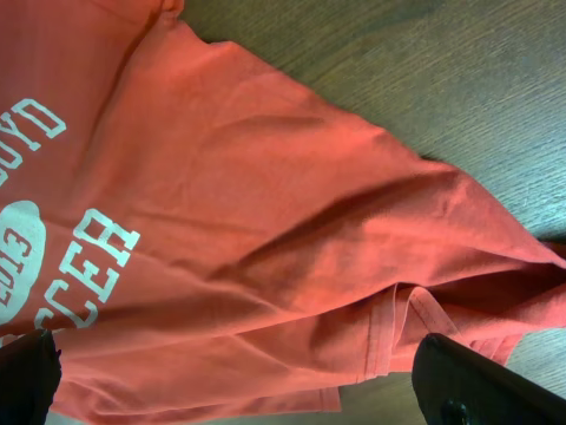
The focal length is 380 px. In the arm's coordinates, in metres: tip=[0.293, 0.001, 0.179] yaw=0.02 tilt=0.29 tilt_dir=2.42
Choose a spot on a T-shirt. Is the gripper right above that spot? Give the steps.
T-shirt: at (127, 198)
Spot straight below the gripper: (293, 200)
Error right in the image ≈ -0.128 m
Error up in the image ≈ -0.004 m
Image right, in the arm's axes = (cos(yaw), sin(yaw)) = (cos(0.02), sin(0.02)) = (1.000, 0.020)
Image up, in the arm's axes = (-sin(yaw), cos(yaw)) = (-0.020, 1.000)
Move = error right · image right + error up · image up = -0.128 · (1.000, 0.020) + (-0.004) · (-0.020, 1.000) = (-0.128, -0.007) m
Goal = tip + move = (0.293, 0.001) + (-0.128, -0.007) = (0.165, -0.006) m
Distance to move = √((-0.128)² + (-0.007)²) = 0.128 m
Lined up (within 0.02 m)? 0.128 ≥ 0.02, so no
